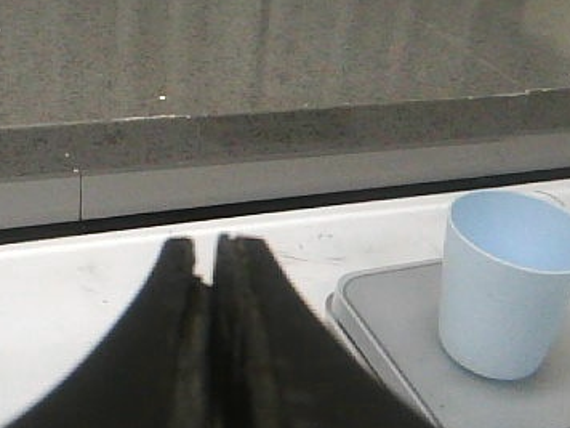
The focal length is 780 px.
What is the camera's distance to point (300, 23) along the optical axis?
0.772 meters

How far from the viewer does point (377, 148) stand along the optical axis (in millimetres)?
650

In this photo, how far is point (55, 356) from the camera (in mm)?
483

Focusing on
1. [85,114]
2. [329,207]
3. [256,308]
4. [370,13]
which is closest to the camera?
[256,308]

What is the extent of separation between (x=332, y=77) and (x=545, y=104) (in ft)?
0.608

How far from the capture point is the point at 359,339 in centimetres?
48.6

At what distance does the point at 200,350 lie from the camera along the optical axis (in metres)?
0.096

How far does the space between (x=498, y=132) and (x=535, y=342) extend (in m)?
0.288

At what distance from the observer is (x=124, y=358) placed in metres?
0.086

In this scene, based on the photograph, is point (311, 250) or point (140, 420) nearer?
point (140, 420)

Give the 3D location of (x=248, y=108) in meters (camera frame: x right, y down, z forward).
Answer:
(-0.027, -0.079, 0.587)

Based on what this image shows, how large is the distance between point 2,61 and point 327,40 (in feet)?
0.977

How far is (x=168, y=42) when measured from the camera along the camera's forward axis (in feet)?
2.269

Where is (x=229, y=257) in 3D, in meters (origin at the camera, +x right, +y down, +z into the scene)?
(-0.008, 0.006, 0.119)

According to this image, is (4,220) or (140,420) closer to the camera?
(140,420)

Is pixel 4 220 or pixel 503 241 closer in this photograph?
pixel 503 241

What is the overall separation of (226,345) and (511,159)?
2.148ft

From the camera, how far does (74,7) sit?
74.9 centimetres

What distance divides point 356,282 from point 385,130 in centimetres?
16.8

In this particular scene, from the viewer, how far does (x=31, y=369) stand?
0.472 metres

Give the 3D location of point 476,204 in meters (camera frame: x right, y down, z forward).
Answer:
(0.106, -0.006, 0.453)

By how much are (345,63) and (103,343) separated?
620mm

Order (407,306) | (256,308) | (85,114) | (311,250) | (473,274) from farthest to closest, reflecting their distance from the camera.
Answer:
(311,250) > (85,114) > (407,306) > (473,274) > (256,308)
